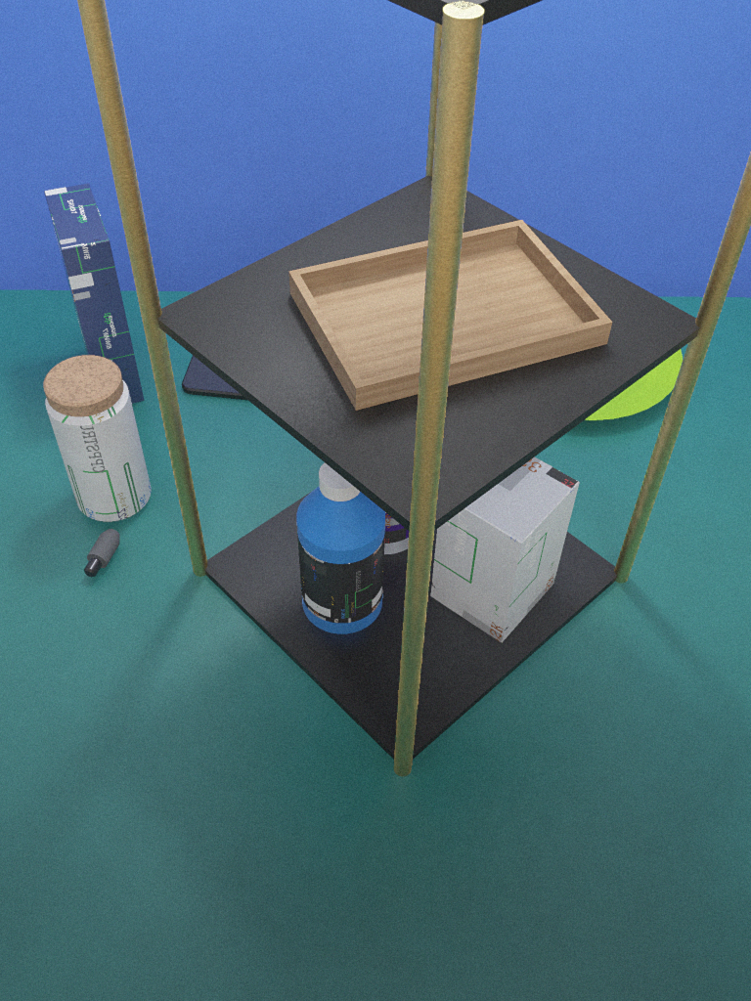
By my estimate, the box near 93,280 is 33.3 in from the camera.
Between the jar near 98,437 and the bottle near 340,555, the distance is 8.9 in.
Along the camera's viewing axis, the bottle near 340,555 is 27.6 in out.
From where the picture was taken, the jar near 98,437 is about 30.6 in away.
From the box near 93,280 to the plug near 102,551 it is 9.2 in.
The plug near 102,551 lies at roughly 32.1 in from the camera.
